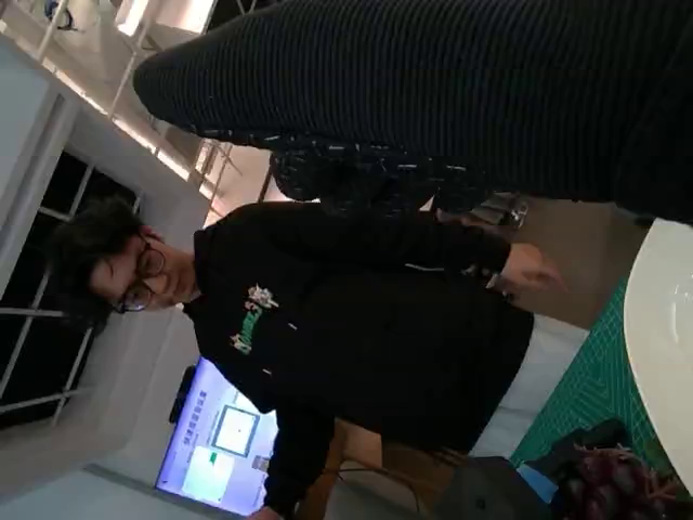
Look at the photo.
farther object (the spot at (412, 62) | the spot at (547, 268)): The spot at (547, 268)
distant one of the spot at (323, 100), the spot at (314, 379): The spot at (314, 379)
sensor-to-spot at (519, 44) distance: 2.5 in
Distance (the spot at (323, 100), the spot at (519, 44)): 1.3 in
Euclidean distance the spot at (412, 62) to the spot at (273, 329): 26.8 in
